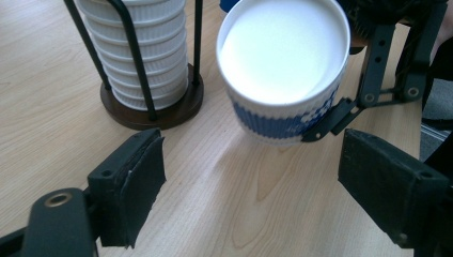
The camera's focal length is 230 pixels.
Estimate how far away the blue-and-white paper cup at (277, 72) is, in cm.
10.3
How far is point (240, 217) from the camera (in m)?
0.190
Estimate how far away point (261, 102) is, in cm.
10.6
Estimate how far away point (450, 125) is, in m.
1.145
